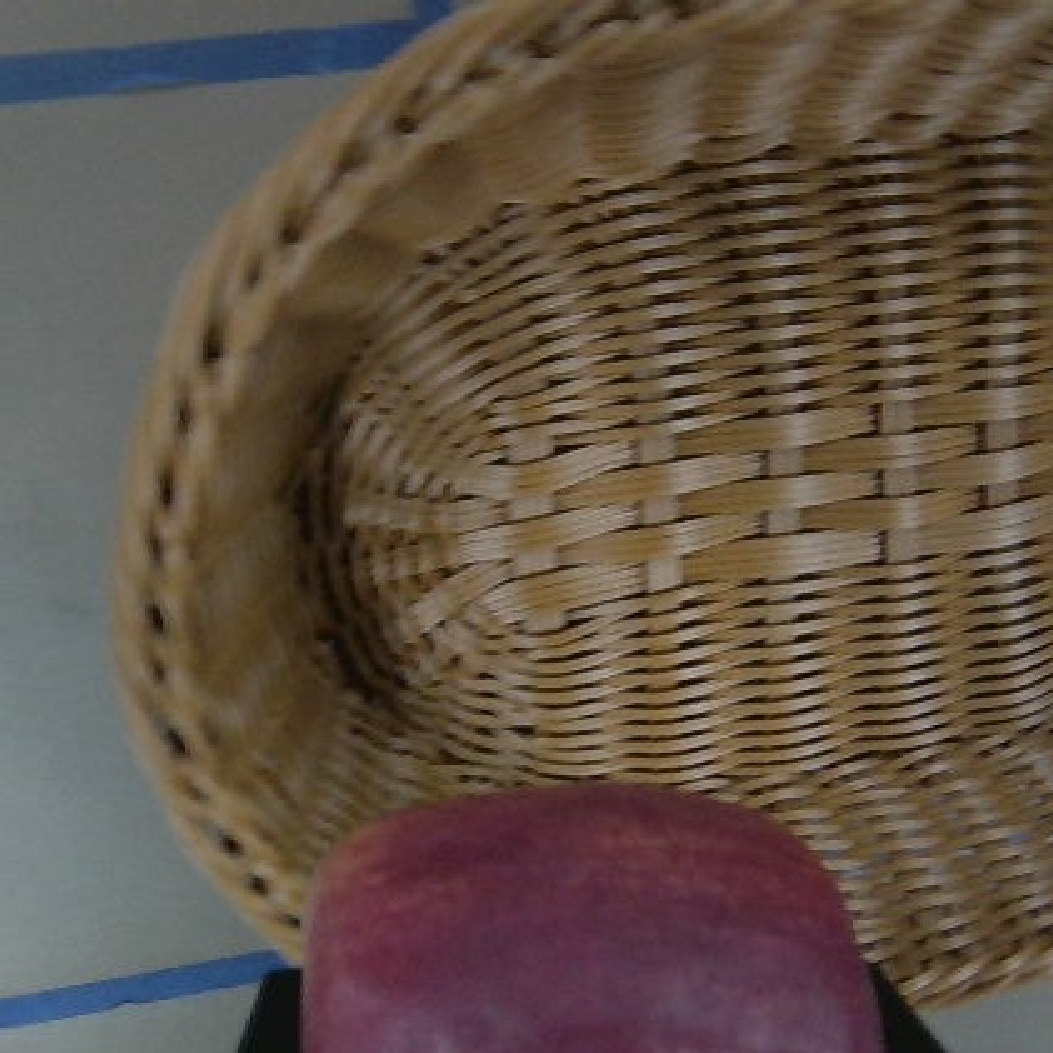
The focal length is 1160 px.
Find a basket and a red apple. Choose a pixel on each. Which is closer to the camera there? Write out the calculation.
Basket: pixel (741, 401), depth ≈ 29.1 cm
Red apple: pixel (596, 989), depth ≈ 12.3 cm
Compare the depths: 12.3 < 29.1
Answer: red apple
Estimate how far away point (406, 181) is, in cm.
21.8
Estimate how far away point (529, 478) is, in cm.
28.7
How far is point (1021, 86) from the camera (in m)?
0.27
